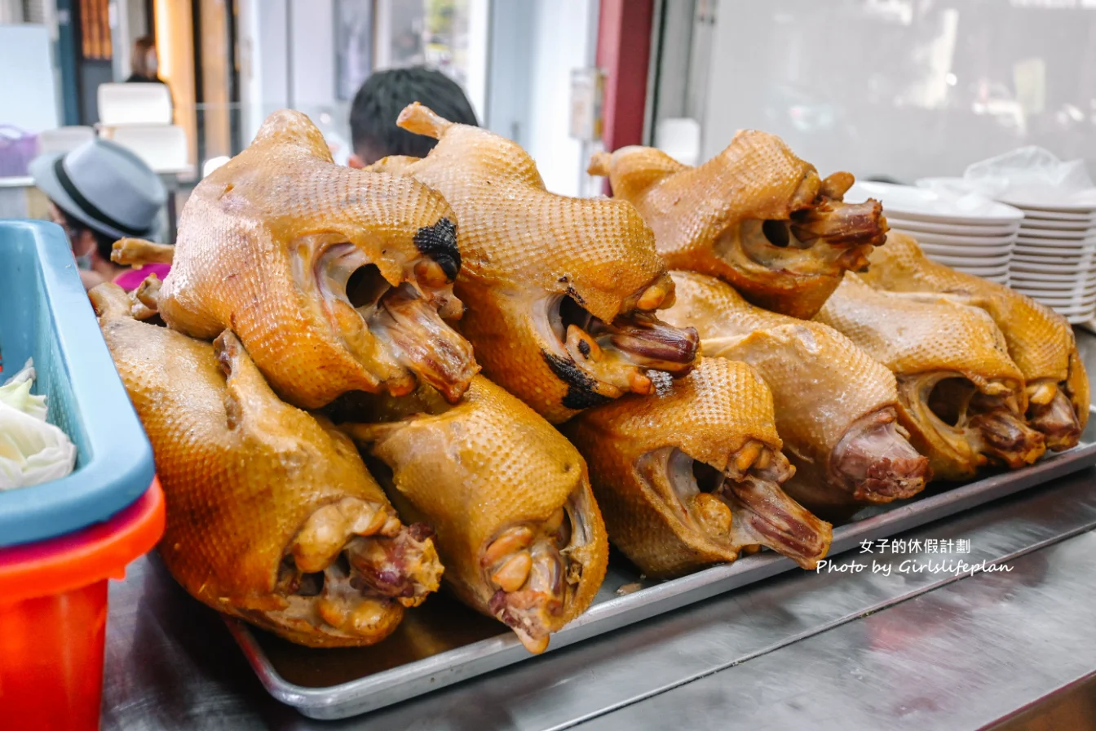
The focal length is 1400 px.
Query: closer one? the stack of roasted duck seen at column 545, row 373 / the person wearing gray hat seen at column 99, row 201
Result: Pretty sure it's the stack of roasted duck.
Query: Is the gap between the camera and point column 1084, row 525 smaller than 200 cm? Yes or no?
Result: Yes.
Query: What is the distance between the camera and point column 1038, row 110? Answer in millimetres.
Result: Point column 1038, row 110 sits about 2599 mm away.
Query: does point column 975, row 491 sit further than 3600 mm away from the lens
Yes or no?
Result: No.
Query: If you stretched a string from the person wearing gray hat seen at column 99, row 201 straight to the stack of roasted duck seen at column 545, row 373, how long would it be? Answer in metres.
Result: The distance is about 1.662 m.
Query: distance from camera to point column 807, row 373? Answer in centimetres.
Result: Depth: 141.8 cm.
